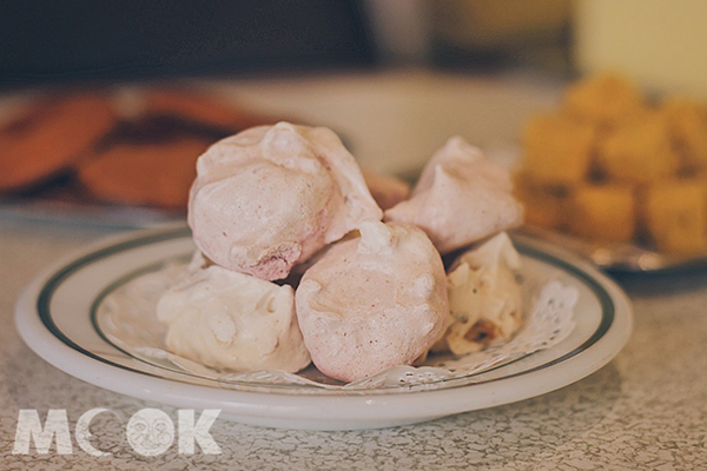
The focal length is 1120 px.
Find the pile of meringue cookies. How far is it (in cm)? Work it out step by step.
Location: (341, 257)
Opposite edges: (189, 267), (514, 253)
Span in pixels = sqrt((514 - 189)**2 + (267 - 253)**2) = 325 px
Physical span ~ 9.3 cm
Distance = focal length * physical span / span in pixels = 1120 * 9.3 / 325 = 32.0 cm
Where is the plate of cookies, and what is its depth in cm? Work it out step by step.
Location: (326, 291)
Opposite edges: (20, 300), (623, 296)
Span in pixels = sqrt((623 - 20)**2 + (300 - 296)**2) = 603 px
Physical span ~ 17.3 cm
Distance = focal length * physical span / span in pixels = 1120 * 17.3 / 603 = 32.1 cm
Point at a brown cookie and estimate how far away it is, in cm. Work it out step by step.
Location: (144, 172)
Opposite edges: (80, 180), (195, 166)
Span in pixels = sqrt((195 - 80)**2 + (180 - 166)**2) = 116 px
Physical span ~ 5.1 cm
Distance = focal length * physical span / span in pixels = 1120 * 5.1 / 116 = 49.2 cm
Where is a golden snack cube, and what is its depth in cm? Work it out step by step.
Location: (639, 151)
Opposite edges: (596, 160), (671, 144)
Span in pixels = sqrt((671 - 596)**2 + (160 - 144)**2) = 77 px
Physical span ~ 3.1 cm
Distance = focal length * physical span / span in pixels = 1120 * 3.1 / 77 = 45.1 cm
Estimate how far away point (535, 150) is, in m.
0.48
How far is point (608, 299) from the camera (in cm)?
35.5
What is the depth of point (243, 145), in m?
0.33
